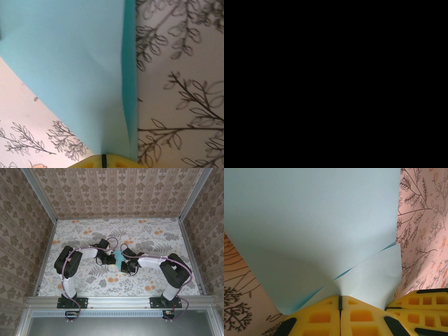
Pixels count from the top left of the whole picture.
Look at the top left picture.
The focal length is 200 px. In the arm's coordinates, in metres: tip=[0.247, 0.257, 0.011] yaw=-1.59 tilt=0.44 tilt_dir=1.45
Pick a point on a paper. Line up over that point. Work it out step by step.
Paper: pixel (69, 48)
Going straight down, the gripper lands at: (106, 162)
Error right in the picture ≈ -0.014 m
Error up in the picture ≈ 0.054 m
Picture right, in the arm's axes = (cos(yaw), sin(yaw)) = (cos(-1.59), sin(-1.59)) = (-0.019, -1.000)
Picture up, in the arm's axes = (-sin(yaw), cos(yaw)) = (1.000, -0.019)
Move = error right × picture right + error up × picture up = -0.014 × (-0.019, -1.000) + 0.054 × (1.000, -0.019) = (0.054, 0.013) m
Goal = tip + move = (0.247, 0.257) + (0.054, 0.013) = (0.301, 0.270) m
Distance to move = √(0.054² + 0.013²) = 0.056 m
Already lined up (within 0.02 m)? 0.056 ≥ 0.02, so no
